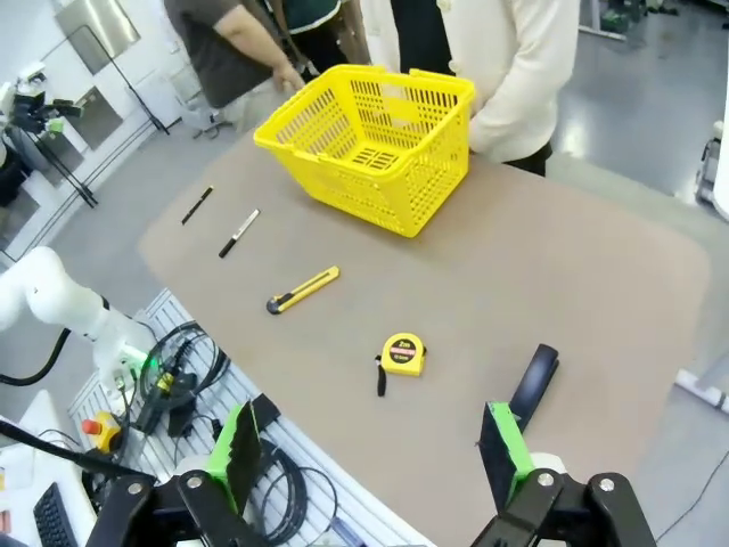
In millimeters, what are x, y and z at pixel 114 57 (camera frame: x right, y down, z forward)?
(-2476, -2232, 3116)

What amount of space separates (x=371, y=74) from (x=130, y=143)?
157.80 inches

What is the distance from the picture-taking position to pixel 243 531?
0.074 m

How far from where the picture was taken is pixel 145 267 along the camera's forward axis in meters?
2.483

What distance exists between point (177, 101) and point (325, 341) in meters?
3.881

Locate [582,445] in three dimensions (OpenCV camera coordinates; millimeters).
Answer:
(275, 204, 445)

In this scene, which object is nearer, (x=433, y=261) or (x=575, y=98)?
(x=433, y=261)

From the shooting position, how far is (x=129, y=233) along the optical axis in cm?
281.3

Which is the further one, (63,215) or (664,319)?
(63,215)

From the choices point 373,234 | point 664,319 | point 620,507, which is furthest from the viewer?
point 373,234

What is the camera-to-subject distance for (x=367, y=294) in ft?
2.234

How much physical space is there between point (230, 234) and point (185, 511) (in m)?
0.869

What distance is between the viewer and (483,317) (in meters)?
0.591

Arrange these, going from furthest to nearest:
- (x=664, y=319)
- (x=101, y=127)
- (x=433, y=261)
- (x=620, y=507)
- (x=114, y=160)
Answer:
(x=114, y=160), (x=101, y=127), (x=433, y=261), (x=664, y=319), (x=620, y=507)

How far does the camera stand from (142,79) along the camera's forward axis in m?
3.429

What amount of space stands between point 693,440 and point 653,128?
5.579 feet

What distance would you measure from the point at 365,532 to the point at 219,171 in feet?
3.149

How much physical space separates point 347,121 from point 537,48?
1.436 ft

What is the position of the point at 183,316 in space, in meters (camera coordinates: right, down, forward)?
(-0.471, 0.086, 1.006)

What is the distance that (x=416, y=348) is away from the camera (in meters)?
0.574

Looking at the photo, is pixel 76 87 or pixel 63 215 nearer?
pixel 76 87

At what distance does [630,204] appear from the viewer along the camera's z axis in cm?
161.7

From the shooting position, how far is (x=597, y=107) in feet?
6.642
